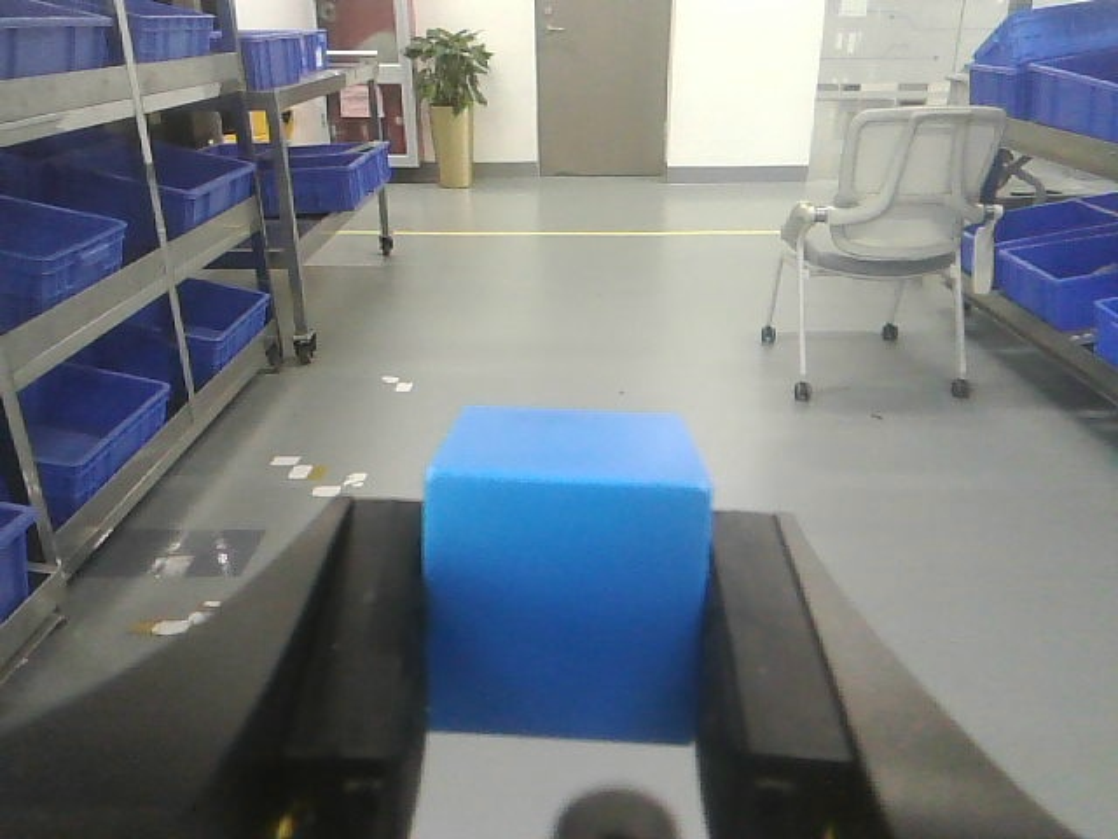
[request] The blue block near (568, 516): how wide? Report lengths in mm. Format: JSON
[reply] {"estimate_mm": 31}
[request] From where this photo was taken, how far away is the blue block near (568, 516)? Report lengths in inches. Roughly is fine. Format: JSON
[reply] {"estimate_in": 4}
